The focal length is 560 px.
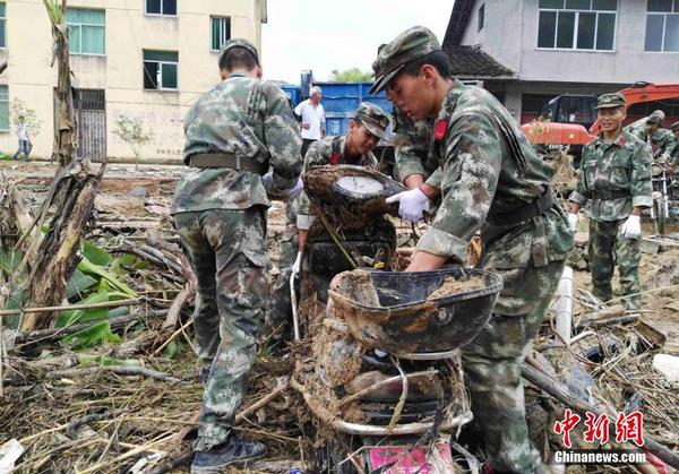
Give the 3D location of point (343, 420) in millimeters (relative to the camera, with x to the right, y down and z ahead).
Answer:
(14, 656, 1987)

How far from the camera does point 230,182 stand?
3021 millimetres

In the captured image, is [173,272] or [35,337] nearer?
[35,337]

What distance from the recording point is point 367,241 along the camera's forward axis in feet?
12.2

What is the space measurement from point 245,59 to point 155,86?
63.3ft

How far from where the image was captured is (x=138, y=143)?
63.6 feet

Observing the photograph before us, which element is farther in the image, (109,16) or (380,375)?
(109,16)

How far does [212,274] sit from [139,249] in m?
3.01

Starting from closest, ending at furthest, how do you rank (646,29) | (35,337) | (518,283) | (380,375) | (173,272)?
(380,375), (518,283), (35,337), (173,272), (646,29)

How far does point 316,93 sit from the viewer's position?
11.5 metres

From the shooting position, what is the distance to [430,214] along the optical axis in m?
3.20

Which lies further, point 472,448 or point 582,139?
point 582,139

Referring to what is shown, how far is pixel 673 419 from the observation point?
3395 millimetres

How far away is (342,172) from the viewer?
3.49 meters

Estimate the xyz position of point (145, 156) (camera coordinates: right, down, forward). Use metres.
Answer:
(-7.26, -3.01, 20.80)

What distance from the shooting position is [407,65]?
2334 mm

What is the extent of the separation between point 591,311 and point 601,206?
1.38 metres

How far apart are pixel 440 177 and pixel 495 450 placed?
1.25m

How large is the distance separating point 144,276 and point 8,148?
61.1ft

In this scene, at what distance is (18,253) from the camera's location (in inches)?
167

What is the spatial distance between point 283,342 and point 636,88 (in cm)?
1365

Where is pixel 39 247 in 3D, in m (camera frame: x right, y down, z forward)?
(-2.22, 0.08, 4.11)

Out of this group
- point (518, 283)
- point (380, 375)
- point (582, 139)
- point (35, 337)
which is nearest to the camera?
point (380, 375)
